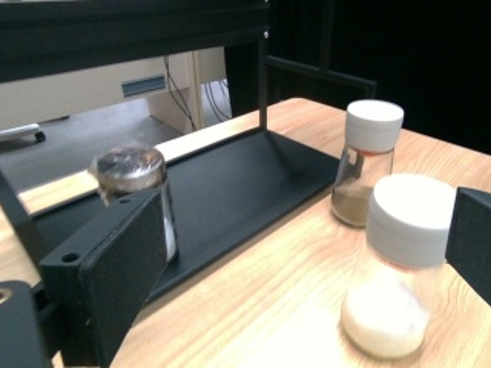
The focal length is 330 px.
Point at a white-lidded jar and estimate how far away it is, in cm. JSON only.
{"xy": [375, 117], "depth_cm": 32.4}
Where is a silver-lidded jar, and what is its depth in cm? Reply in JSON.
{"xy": [128, 170], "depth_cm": 26.4}
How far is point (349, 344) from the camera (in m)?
0.27
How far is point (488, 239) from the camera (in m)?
0.08
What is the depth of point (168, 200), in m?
0.30
